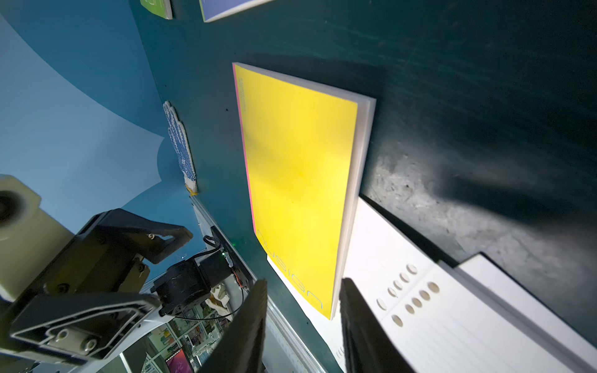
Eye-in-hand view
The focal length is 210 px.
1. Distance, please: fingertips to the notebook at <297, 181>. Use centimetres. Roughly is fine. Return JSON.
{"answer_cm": 9}
